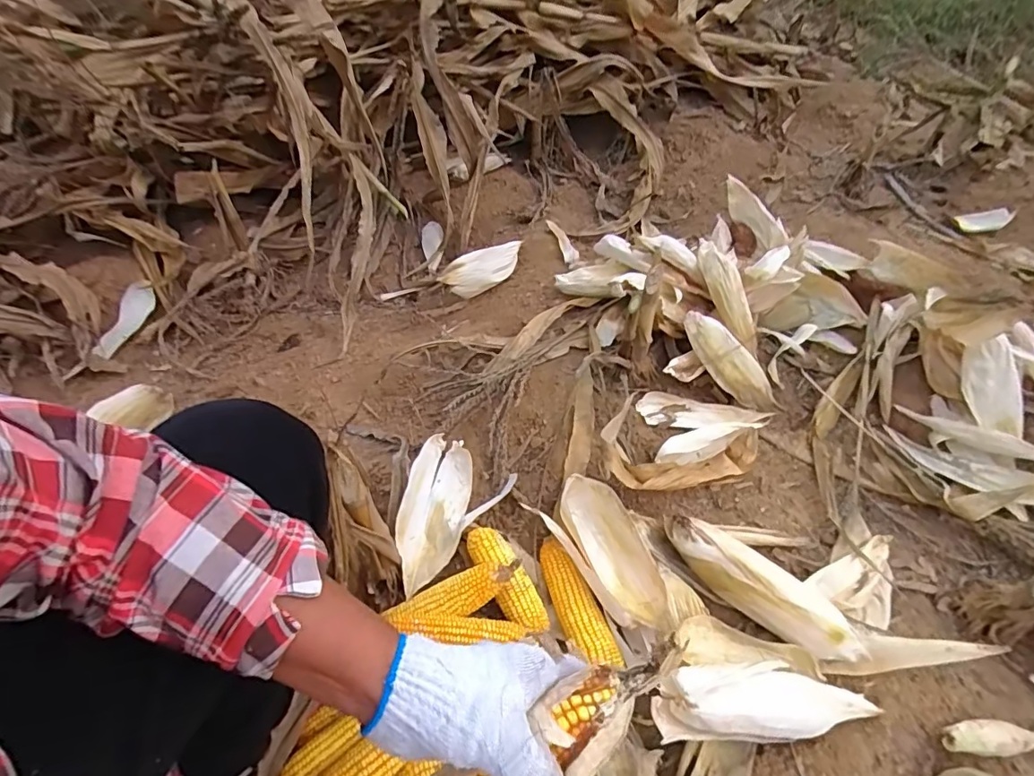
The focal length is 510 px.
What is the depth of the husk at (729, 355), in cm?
90.7
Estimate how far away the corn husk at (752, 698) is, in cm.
57.2
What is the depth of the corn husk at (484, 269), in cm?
107.9
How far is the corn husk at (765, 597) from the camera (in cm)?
68.0
